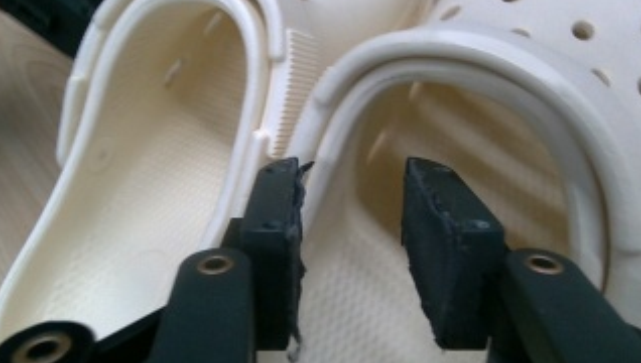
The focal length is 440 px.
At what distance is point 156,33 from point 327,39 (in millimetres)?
66

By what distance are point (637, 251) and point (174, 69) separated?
0.553 feet

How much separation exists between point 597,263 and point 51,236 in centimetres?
17.4

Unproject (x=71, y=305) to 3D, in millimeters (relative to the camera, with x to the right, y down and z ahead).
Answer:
(-94, 47, 164)

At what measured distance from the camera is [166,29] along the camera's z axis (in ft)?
0.534

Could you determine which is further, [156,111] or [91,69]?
[156,111]

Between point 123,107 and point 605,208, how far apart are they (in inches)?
6.47

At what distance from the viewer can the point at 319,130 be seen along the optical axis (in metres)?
0.107

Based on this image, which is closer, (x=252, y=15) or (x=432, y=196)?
(x=432, y=196)

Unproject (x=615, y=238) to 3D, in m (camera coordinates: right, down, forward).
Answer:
(0.066, 0.013, 0.098)

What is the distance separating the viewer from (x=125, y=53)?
0.520ft

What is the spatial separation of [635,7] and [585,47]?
0.93 inches

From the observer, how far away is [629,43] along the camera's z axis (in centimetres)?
12.8

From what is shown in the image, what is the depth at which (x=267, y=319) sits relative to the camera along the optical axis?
0.255ft

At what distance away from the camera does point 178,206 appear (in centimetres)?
18.0

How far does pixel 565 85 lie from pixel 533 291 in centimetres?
4.9

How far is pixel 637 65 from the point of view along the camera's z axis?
12.6 cm

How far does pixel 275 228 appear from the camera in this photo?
0.077m

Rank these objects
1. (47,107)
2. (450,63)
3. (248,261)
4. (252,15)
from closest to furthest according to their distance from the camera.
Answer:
(248,261), (450,63), (252,15), (47,107)

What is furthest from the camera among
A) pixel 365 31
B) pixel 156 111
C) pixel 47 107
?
pixel 47 107

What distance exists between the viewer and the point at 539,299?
0.205ft

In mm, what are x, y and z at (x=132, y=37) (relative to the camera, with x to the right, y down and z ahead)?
(-68, -52, 155)

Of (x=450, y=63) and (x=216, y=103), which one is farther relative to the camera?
(x=216, y=103)
